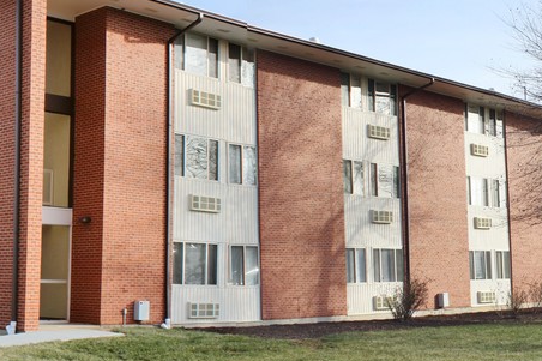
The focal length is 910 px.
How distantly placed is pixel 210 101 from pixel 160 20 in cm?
262

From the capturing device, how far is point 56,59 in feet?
75.6

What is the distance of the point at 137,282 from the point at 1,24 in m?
6.85

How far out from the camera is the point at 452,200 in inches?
1319

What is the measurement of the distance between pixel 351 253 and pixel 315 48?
6719 mm

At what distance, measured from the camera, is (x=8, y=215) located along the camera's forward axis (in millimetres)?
19623

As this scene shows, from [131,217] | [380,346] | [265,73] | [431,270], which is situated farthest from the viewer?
[431,270]

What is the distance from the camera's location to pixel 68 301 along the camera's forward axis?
22.3 metres

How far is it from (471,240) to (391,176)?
5559 millimetres

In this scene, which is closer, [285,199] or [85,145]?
[85,145]

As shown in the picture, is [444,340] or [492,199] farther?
[492,199]

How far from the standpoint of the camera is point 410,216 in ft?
103

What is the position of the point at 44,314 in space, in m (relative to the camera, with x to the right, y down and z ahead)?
(-5.88, 3.48, 23.85)

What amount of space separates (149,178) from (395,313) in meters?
8.58

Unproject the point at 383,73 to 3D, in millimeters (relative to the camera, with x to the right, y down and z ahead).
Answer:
(3713, -3543, 29996)

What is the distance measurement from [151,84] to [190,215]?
11.6 ft

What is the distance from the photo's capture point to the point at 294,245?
26.7 m

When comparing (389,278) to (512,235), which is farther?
(512,235)

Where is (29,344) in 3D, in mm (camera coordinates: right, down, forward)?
(-4370, 2961, 16596)

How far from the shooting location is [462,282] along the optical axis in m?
33.5

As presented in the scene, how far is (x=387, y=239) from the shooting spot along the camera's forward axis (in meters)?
30.4

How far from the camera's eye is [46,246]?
23927 millimetres

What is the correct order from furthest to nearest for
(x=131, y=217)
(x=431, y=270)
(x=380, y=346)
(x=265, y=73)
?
(x=431, y=270), (x=265, y=73), (x=131, y=217), (x=380, y=346)
